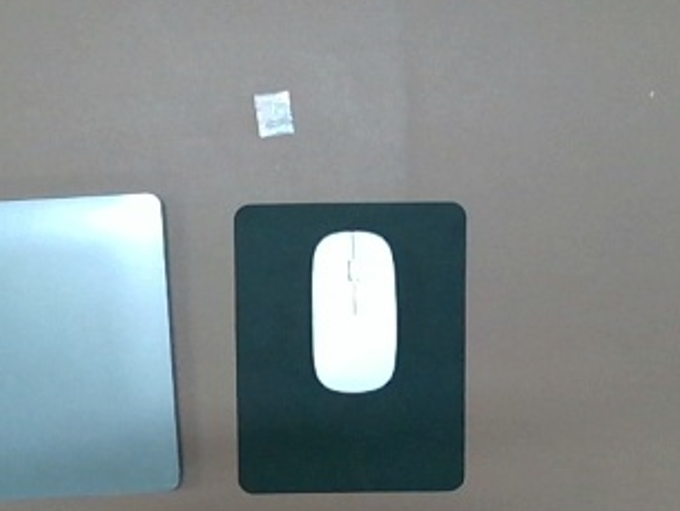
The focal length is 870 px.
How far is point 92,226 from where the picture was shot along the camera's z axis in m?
0.591

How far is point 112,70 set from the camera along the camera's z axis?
598 mm

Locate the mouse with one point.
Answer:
(351, 309)

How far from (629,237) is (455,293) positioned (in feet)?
0.425

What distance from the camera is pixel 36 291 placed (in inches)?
23.17

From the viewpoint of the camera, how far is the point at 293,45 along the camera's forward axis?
60.6cm

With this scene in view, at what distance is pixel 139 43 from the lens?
599 millimetres

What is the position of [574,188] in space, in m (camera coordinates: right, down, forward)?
(0.164, -0.046, 0.623)

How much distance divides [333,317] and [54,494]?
0.771 ft

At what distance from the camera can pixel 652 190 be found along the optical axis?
62.7 centimetres

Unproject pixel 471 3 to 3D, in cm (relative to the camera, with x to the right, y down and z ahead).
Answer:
(9.0, -17.3, 61.4)

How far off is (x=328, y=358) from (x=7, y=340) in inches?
8.89

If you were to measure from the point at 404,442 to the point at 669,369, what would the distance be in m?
0.198

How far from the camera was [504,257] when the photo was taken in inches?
24.45

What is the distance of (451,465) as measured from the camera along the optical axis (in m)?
0.623
